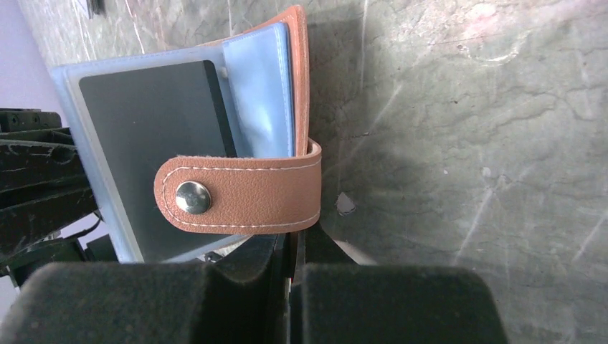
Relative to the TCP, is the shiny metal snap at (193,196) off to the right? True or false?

false

